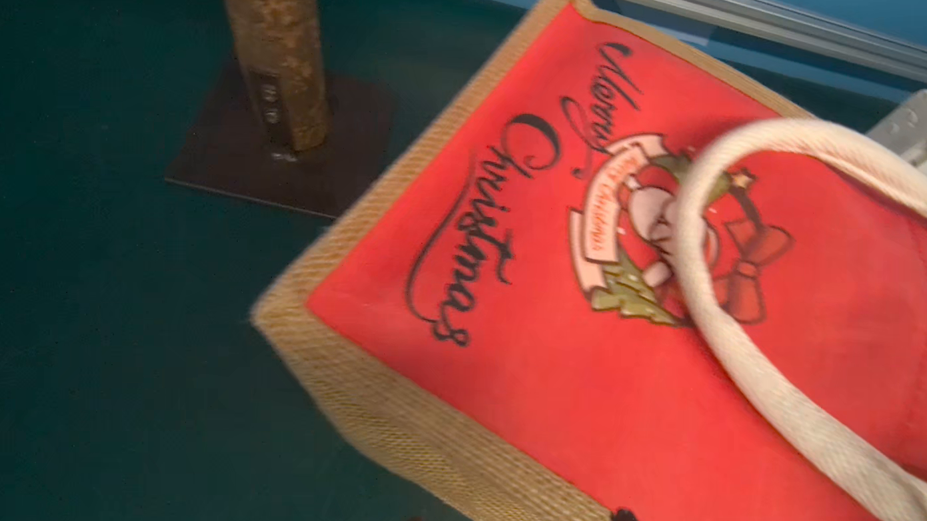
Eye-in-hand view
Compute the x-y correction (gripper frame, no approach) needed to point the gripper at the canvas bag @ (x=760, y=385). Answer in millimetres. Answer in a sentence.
To line the gripper up with the canvas bag @ (x=760, y=385) in its own frame, it should move 96 millimetres to the right and 37 millimetres down.

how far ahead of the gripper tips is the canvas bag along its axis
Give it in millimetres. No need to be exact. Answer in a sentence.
In the gripper's forward direction, the gap from the tips to the canvas bag measures 74 millimetres.

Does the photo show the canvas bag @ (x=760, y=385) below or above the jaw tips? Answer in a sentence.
In the photo, the canvas bag @ (x=760, y=385) is above the jaw tips.

